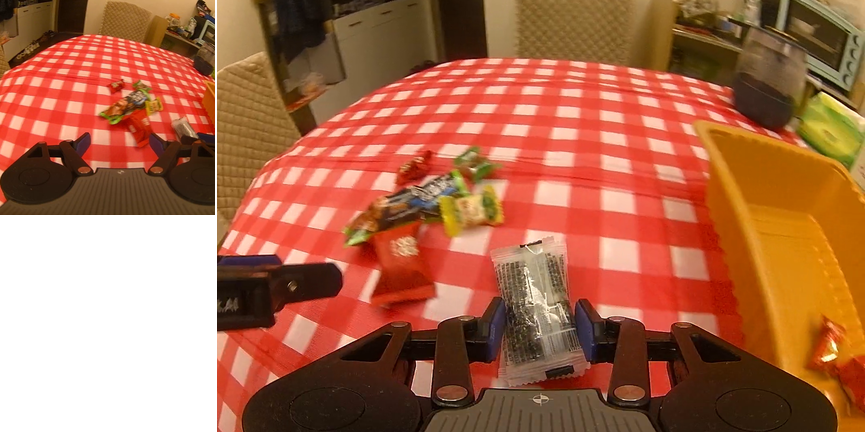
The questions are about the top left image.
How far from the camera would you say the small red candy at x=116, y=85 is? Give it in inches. About 10.5 inches.
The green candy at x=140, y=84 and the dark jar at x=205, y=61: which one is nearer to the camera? The green candy.
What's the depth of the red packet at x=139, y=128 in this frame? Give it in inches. About 7.8 inches.
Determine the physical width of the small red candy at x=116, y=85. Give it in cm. About 2.2 centimetres.
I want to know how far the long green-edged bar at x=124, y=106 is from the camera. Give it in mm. About 221 millimetres.
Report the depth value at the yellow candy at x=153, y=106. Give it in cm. About 25.0 centimetres.
